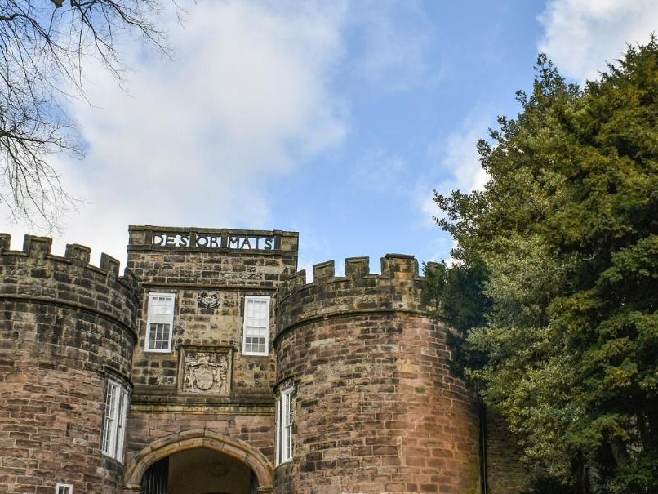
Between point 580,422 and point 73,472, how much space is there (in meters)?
11.5

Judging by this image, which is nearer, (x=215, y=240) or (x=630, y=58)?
(x=630, y=58)

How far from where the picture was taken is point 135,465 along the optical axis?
22.7 meters

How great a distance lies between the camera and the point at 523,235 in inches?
884

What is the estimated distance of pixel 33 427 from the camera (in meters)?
19.9

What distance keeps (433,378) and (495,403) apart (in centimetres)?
178

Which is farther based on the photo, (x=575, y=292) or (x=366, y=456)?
(x=366, y=456)

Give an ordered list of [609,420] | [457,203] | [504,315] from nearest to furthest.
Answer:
[609,420], [504,315], [457,203]

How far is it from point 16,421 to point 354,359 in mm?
7884

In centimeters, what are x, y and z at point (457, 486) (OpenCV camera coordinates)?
(304, 567, 2065)

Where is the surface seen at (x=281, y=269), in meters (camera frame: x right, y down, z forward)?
(-1.39, 0.64, 25.53)

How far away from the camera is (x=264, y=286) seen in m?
25.2

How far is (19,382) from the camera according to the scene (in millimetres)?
20111

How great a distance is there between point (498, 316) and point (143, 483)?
10.2 m

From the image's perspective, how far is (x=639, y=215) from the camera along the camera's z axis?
16092 millimetres

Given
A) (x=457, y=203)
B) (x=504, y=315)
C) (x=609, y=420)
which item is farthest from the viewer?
(x=457, y=203)

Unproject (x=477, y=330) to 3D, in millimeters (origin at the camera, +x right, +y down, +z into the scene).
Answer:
(3465, 1949, 20489)

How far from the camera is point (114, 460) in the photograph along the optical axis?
2182 centimetres

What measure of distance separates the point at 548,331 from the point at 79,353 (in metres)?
11.0

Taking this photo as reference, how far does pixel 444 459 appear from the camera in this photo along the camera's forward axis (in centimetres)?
2069

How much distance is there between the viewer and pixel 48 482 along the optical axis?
19.7m

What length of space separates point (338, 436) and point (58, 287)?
7651mm
